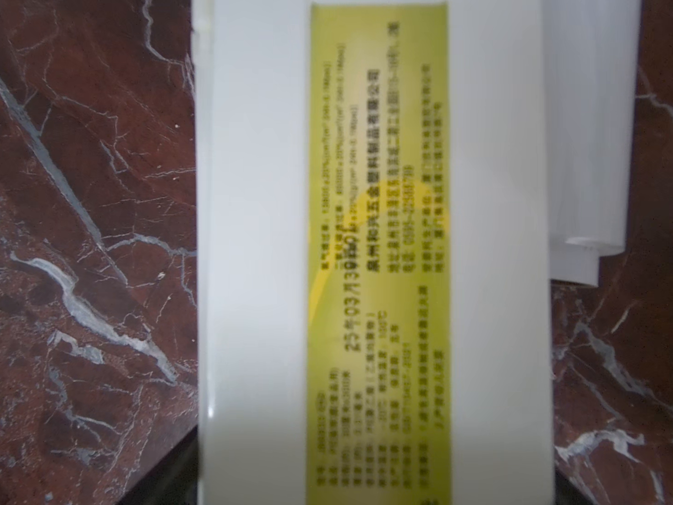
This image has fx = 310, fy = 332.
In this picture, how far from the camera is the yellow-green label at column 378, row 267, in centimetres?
7 cm

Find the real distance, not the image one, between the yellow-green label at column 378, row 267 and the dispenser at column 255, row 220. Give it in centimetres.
3 cm

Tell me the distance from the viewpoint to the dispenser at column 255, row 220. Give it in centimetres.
7 cm

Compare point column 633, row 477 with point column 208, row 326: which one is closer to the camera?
point column 208, row 326

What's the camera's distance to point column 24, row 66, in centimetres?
21 cm

